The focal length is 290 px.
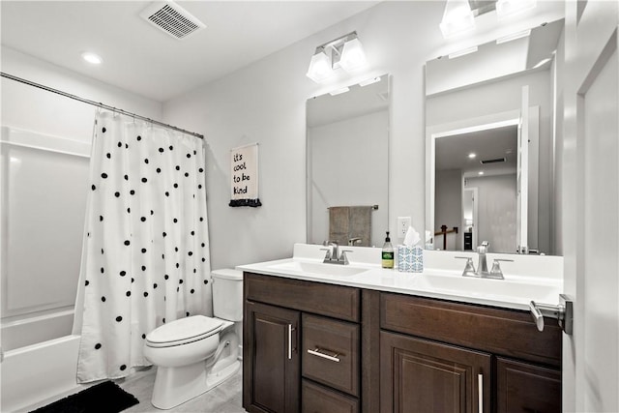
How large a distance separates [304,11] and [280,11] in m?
0.15

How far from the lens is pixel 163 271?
2.43 metres

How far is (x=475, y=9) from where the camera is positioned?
4.87ft

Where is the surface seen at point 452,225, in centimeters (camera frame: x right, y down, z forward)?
(78, 11, 160)

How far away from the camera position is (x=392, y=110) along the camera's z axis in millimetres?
1778

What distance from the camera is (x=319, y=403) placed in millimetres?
1382

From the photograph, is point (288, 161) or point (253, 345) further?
point (288, 161)

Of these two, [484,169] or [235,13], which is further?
[235,13]

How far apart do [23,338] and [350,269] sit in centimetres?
259

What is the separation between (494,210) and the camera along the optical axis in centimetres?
151

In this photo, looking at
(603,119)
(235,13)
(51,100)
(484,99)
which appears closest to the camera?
(603,119)

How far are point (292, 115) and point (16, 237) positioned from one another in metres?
2.33

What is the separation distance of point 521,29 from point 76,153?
3.36 meters

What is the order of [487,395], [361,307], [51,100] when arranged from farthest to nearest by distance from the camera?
[51,100] > [361,307] > [487,395]

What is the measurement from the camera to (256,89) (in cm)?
249

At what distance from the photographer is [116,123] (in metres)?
2.21

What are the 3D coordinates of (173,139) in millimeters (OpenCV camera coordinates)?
(-1183, -581, 2562)

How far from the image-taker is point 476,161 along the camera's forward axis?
61.0 inches

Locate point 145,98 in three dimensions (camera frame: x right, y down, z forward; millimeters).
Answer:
(-1769, -1169, 3178)

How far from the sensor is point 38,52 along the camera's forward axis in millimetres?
2346

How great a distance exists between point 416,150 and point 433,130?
14cm

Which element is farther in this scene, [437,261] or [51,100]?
[51,100]

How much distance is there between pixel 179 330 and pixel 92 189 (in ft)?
3.77
